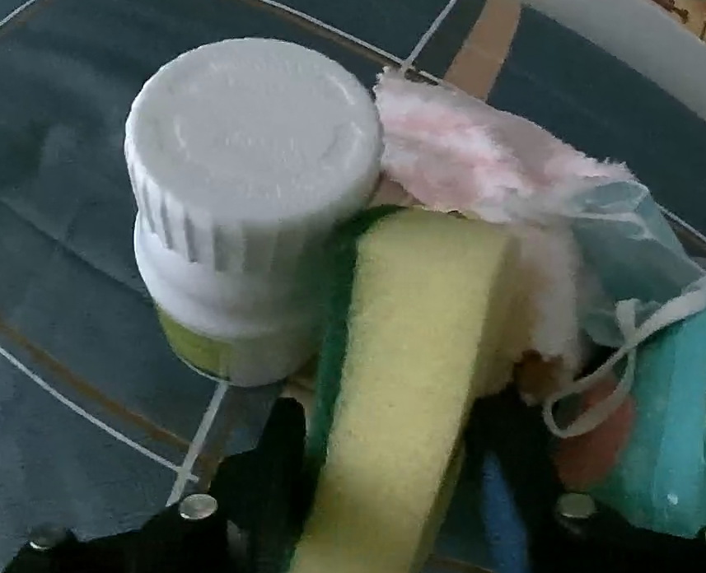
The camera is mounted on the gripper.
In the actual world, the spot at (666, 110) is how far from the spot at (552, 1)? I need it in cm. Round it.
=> 13 centimetres
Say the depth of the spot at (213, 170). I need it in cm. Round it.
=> 8 centimetres
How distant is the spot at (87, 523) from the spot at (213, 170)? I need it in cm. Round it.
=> 12 centimetres
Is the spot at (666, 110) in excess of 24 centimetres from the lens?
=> yes
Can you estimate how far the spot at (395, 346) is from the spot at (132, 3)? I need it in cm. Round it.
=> 25 centimetres
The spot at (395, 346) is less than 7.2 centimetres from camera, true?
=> no
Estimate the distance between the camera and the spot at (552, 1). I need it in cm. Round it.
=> 34 centimetres
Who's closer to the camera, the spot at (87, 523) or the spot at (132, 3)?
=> the spot at (87, 523)
